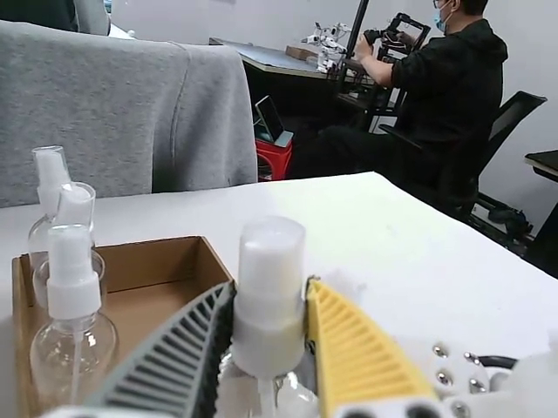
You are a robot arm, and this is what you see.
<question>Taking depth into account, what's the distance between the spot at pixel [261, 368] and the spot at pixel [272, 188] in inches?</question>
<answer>22</answer>
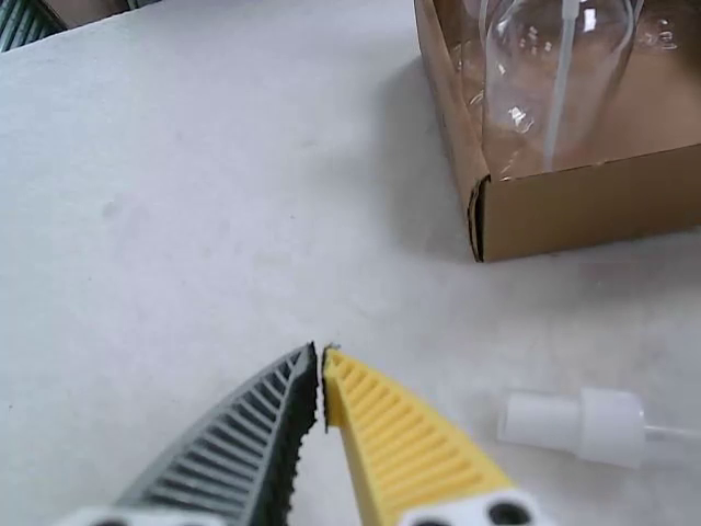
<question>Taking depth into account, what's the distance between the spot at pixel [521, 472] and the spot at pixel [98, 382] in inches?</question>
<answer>8</answer>
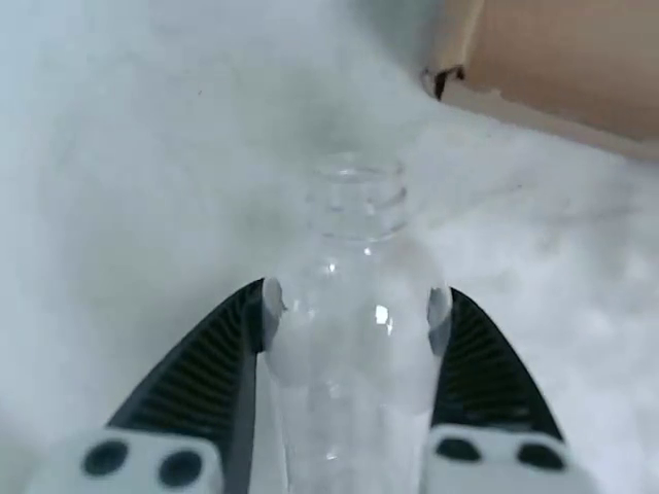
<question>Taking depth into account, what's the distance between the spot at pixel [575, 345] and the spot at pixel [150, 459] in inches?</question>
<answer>5</answer>
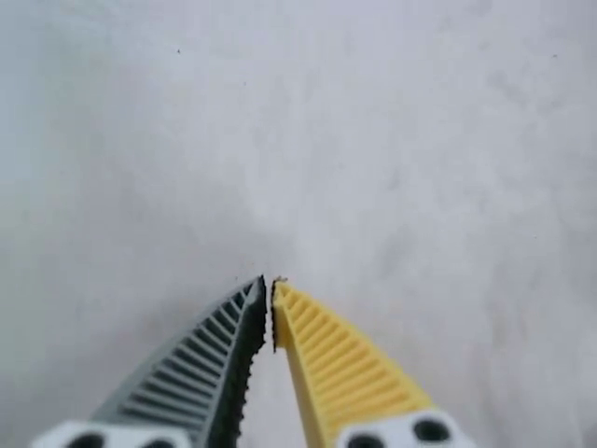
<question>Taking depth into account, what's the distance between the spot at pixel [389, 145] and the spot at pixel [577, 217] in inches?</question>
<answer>3</answer>
